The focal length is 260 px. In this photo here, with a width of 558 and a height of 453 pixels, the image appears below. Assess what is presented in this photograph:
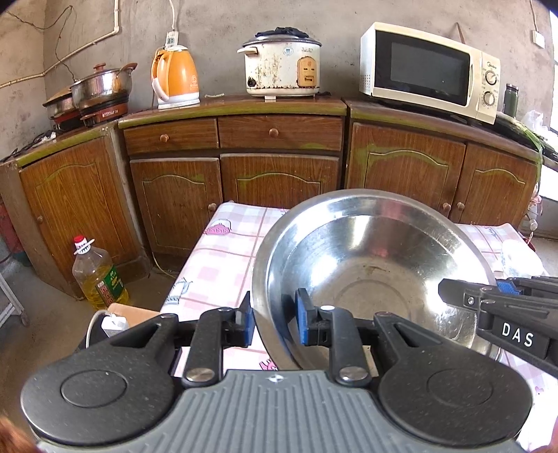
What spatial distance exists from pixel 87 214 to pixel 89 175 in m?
0.153

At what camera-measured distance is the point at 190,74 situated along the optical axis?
77.0 cm

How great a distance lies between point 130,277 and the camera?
1.021 m

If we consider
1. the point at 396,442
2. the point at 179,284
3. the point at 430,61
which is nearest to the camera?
the point at 396,442

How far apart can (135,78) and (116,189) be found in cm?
73.0

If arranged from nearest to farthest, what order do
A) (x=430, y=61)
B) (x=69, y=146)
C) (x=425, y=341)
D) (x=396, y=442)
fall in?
(x=396, y=442), (x=425, y=341), (x=430, y=61), (x=69, y=146)

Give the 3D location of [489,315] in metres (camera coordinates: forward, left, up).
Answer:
(0.105, -0.119, -0.044)

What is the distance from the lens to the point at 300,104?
651mm

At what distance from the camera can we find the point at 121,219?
0.899 m

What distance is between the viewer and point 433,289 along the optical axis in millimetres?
173

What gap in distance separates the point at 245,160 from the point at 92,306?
817 millimetres

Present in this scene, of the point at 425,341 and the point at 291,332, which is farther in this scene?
the point at 291,332

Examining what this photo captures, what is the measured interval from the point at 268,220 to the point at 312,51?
0.599 m

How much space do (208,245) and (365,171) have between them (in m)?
0.494

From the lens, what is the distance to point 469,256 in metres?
0.153

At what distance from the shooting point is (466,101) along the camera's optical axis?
0.578m

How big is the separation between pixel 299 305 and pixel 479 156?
0.830 meters

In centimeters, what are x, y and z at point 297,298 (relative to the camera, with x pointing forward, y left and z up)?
(13.7, -1.1, -3.3)

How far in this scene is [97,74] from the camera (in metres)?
0.681

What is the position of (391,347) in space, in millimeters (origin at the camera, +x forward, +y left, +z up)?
(71, -36, -35)

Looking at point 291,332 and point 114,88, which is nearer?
point 291,332

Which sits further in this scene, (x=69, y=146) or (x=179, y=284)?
(x=69, y=146)

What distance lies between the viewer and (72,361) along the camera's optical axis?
52mm
